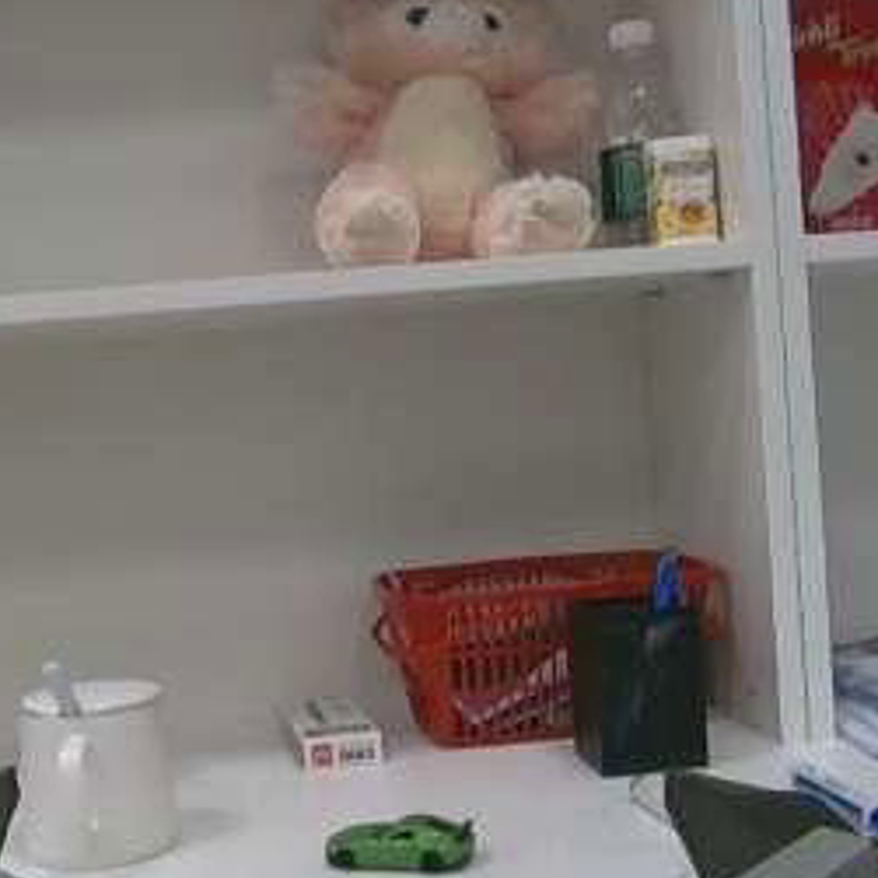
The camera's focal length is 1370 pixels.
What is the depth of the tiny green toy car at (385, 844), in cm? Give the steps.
True size ≈ 8.1 cm
Edge pixels: (327, 844), (473, 844)
Size in the image = 473 − 327 = 146 px
Distance from the camera = focal length × true size ÷ size in the image = 1370 × 8.1 ÷ 146 = 76.0 cm
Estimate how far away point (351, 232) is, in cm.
93.6
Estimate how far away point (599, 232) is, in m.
1.06
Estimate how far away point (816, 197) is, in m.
1.09
